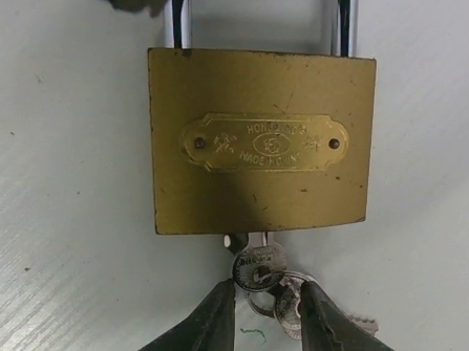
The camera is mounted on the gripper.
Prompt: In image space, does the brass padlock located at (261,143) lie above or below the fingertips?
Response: above

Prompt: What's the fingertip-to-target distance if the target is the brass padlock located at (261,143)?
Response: 1.9 inches

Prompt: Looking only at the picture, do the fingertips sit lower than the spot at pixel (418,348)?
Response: no

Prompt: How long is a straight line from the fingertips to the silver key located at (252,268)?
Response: 0.3 inches

